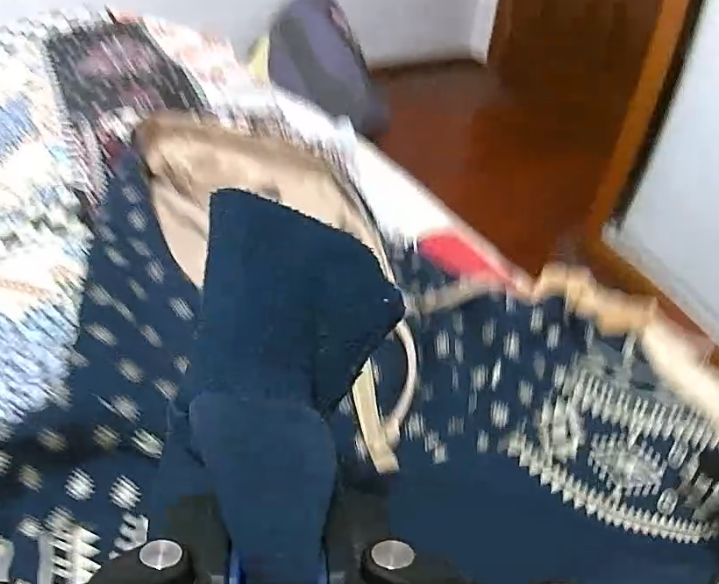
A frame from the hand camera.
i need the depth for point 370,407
28.0 centimetres.

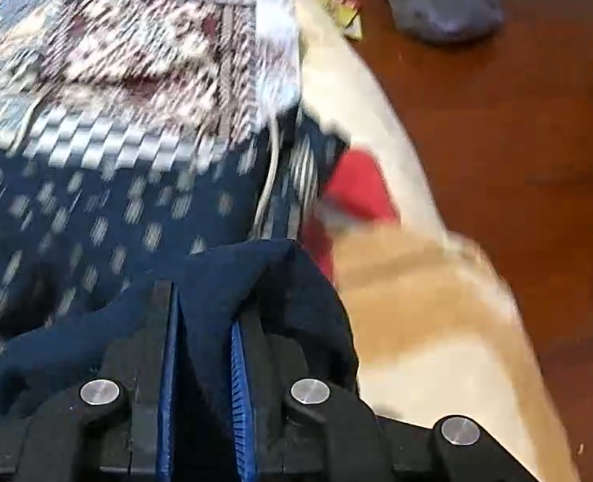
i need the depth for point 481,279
34.4 centimetres.

